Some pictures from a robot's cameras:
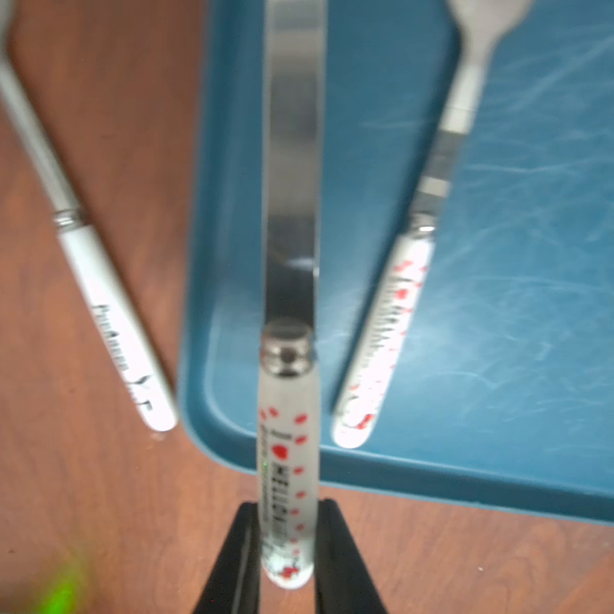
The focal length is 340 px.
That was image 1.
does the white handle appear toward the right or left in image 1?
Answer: left
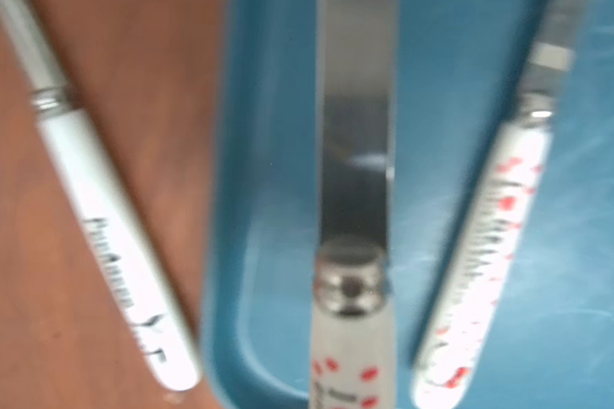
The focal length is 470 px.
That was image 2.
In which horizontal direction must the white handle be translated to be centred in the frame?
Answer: right
